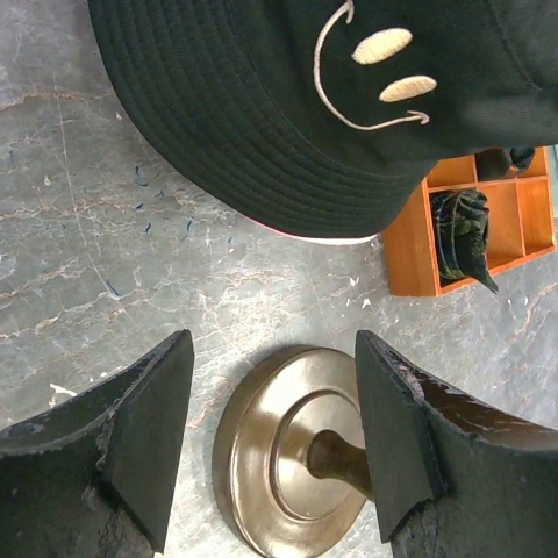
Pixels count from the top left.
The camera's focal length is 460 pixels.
the black brim left-right offset relative to the gripper	left by 1.3 inches
measured fingertip distance to the black hat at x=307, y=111	3.6 inches
remaining stroke from the jaw tips to the black brim	3.7 inches
